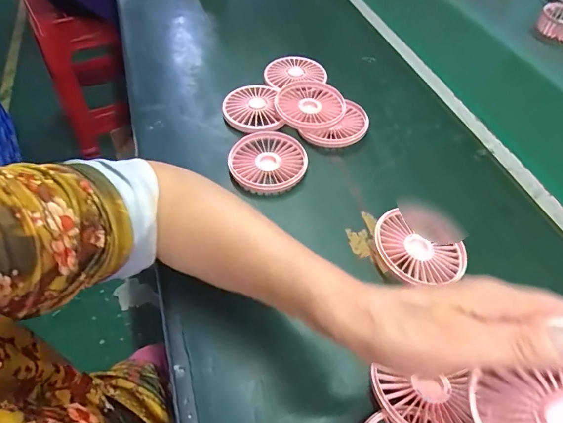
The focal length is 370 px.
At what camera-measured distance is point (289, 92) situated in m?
0.497

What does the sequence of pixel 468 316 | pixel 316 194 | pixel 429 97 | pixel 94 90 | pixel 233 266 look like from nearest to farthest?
pixel 468 316 → pixel 233 266 → pixel 316 194 → pixel 429 97 → pixel 94 90

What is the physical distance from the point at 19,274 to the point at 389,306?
7.69 inches

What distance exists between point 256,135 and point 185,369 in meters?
0.269

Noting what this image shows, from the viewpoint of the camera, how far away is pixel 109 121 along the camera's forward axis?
1.307 meters

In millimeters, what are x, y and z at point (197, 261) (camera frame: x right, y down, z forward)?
(-65, 39, 291)

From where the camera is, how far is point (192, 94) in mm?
536

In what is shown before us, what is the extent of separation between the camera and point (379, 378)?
28.2 centimetres

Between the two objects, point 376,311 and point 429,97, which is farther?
point 429,97

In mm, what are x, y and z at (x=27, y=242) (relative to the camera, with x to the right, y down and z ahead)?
(-134, 16, 197)

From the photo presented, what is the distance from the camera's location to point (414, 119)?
50.1cm

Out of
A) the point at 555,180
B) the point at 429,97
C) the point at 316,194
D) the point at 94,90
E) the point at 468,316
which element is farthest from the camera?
the point at 94,90

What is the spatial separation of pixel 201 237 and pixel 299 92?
308 mm

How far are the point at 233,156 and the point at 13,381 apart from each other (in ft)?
0.958

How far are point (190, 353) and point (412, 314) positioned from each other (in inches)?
7.82

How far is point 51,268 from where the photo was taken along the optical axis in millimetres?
214

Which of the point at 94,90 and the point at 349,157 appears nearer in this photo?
the point at 349,157

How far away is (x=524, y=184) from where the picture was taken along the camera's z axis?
1.411ft

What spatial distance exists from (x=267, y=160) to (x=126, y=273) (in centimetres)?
20.4

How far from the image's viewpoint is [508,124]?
756 millimetres

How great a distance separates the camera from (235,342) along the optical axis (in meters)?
0.323

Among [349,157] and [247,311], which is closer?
[247,311]

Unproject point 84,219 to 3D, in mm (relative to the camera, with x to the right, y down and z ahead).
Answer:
(-121, 5, 230)
